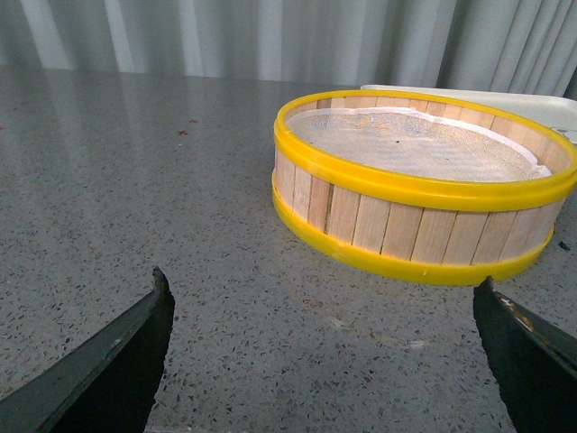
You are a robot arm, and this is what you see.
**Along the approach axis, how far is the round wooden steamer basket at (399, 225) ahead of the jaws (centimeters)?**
About 9.8 cm.

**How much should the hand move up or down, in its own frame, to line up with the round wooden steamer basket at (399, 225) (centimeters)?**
3.5 cm down.

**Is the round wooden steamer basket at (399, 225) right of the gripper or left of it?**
Right.

